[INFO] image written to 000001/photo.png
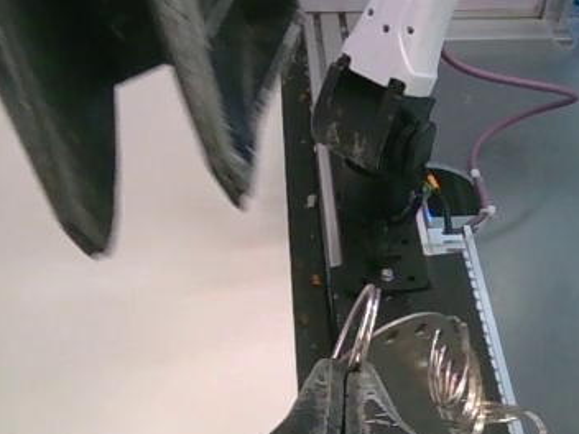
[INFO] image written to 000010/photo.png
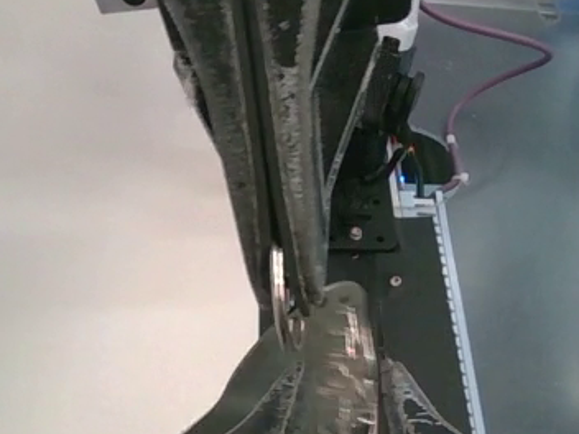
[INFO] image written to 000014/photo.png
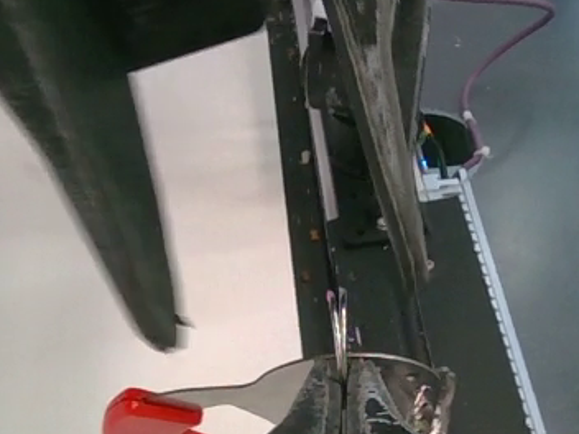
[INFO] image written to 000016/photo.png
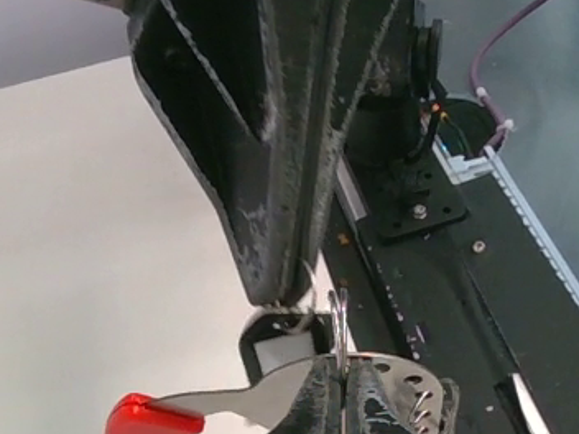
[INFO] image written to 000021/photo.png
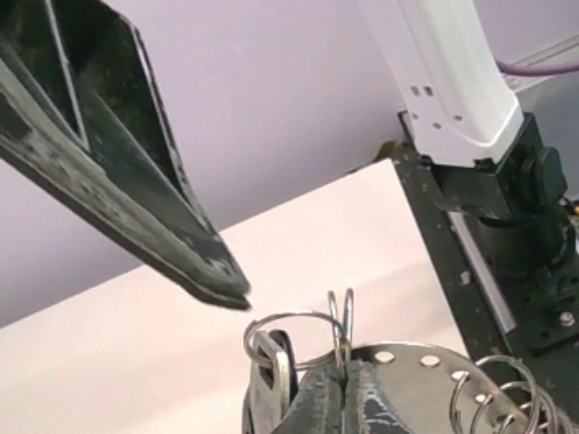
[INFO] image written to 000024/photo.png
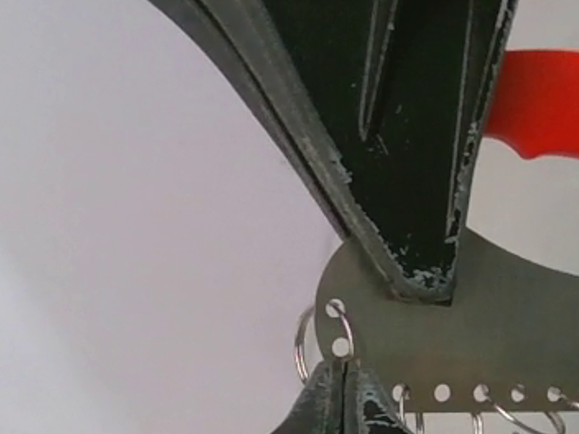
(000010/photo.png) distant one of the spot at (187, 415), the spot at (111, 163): The spot at (111, 163)
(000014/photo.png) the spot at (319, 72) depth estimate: 554mm
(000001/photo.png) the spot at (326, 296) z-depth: 594mm
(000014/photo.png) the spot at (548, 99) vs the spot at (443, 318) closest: The spot at (443, 318)
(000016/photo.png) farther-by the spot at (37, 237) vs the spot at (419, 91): 87mm
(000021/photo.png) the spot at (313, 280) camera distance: 701mm
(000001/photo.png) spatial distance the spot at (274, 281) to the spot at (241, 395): 110mm
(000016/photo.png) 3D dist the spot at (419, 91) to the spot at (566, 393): 235mm
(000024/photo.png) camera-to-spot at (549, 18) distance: 704mm
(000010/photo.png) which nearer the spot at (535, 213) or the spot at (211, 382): The spot at (211, 382)
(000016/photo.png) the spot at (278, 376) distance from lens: 154mm
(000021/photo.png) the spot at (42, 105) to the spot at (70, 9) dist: 38mm
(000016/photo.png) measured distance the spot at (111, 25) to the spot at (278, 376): 722mm
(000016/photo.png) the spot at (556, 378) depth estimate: 429mm
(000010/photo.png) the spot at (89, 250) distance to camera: 581mm
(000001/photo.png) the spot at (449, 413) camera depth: 489mm
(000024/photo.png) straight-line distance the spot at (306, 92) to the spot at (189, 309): 724mm
